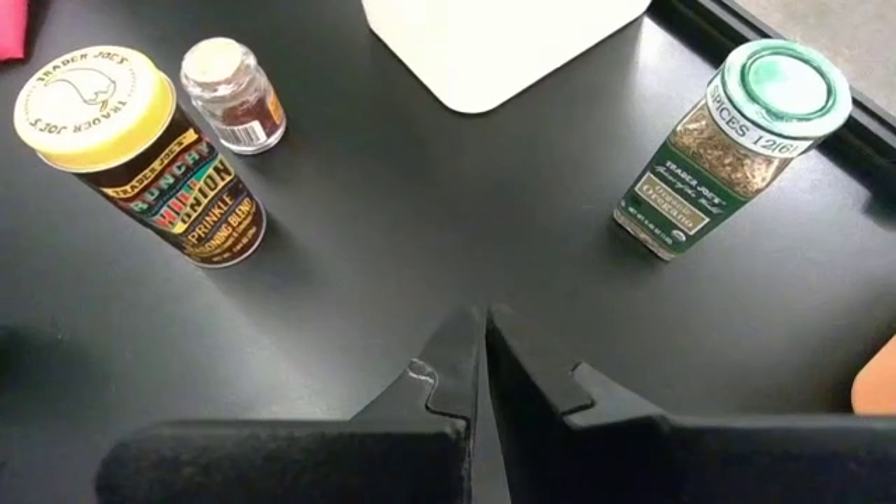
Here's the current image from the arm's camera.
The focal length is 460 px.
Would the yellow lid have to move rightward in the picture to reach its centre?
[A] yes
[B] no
A
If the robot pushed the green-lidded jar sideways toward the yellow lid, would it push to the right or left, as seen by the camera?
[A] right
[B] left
B
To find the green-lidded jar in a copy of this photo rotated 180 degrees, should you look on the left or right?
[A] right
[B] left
B
